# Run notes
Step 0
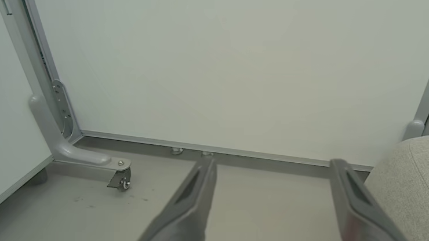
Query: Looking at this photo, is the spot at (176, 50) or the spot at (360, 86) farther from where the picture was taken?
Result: The spot at (176, 50).
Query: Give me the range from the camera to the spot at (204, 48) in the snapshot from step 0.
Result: 707 mm.
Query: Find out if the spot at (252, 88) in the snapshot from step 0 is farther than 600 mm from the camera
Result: Yes.
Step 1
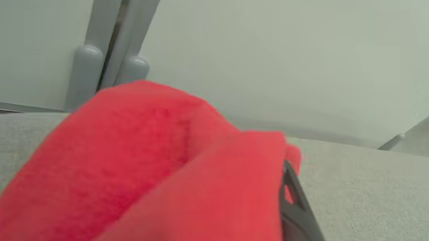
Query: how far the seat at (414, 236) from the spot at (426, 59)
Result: 519 mm.
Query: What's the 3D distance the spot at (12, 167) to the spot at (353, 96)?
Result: 714 mm.
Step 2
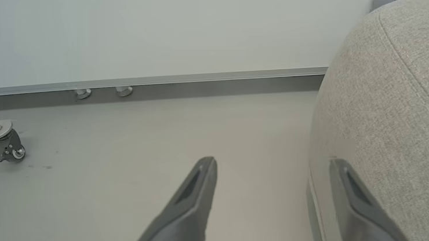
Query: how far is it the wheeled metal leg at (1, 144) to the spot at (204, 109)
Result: 401 mm.
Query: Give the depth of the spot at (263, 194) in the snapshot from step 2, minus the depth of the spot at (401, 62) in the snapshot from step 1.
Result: -154 mm.
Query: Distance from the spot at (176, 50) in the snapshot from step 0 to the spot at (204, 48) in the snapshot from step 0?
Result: 73 mm.
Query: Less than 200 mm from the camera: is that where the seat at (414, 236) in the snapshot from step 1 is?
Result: No.
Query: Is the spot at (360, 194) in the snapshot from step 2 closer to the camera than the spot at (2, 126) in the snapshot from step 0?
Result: Yes.
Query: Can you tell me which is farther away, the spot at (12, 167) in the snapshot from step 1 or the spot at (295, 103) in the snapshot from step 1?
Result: The spot at (295, 103) in the snapshot from step 1.
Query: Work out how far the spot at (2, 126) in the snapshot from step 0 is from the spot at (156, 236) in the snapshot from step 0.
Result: 762 mm.
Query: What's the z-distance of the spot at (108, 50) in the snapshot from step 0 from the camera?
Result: 787 mm.
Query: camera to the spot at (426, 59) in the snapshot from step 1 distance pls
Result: 645 mm.
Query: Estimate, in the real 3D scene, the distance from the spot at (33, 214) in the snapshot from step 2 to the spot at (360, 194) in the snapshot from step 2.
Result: 610 mm.
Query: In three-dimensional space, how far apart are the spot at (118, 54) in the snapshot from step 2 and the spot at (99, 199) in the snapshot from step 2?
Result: 286 mm.
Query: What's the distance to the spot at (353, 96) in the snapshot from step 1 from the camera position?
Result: 709 mm.
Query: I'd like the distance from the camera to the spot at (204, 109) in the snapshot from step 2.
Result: 668 mm.
